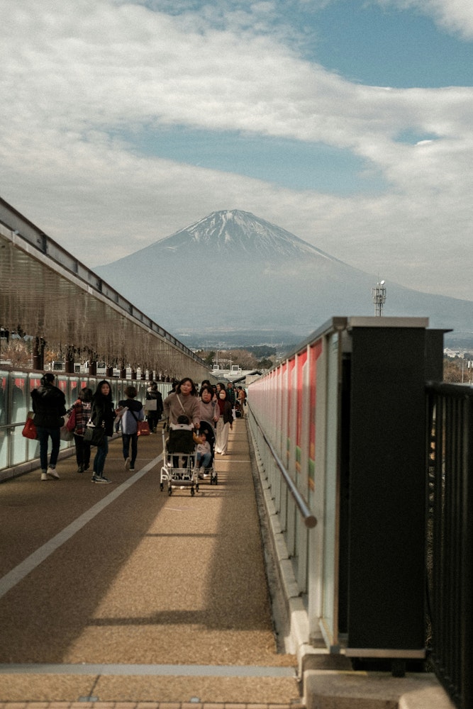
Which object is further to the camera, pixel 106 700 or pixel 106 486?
pixel 106 486

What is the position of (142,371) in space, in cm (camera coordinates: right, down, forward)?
(-536, 99, 5309)

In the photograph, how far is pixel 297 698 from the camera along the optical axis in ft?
15.6

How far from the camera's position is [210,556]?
359 inches

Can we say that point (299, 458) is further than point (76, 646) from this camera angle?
Yes

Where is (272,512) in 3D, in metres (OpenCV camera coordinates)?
(0.43, 1.89, 11.12)

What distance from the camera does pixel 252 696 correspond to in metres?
4.77

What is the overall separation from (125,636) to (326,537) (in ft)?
5.77

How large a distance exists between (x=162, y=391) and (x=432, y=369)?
55.3m

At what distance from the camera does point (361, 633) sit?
4.54 m

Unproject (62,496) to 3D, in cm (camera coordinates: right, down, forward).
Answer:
(-260, 212, 1394)

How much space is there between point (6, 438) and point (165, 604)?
413 inches

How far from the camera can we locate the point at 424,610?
15.0 ft

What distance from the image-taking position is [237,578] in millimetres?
8102

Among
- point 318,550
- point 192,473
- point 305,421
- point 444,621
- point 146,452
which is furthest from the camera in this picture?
point 146,452

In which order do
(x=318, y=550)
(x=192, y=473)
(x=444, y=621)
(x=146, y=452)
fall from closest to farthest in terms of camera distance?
1. (x=444, y=621)
2. (x=318, y=550)
3. (x=192, y=473)
4. (x=146, y=452)

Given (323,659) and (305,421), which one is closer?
(323,659)

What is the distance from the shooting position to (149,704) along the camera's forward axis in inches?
181

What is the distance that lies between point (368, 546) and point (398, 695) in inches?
27.0

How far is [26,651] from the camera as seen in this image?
18.6 feet

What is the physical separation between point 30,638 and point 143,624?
776 mm

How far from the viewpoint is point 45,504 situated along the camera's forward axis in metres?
13.0

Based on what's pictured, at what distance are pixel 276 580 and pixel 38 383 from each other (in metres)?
12.0
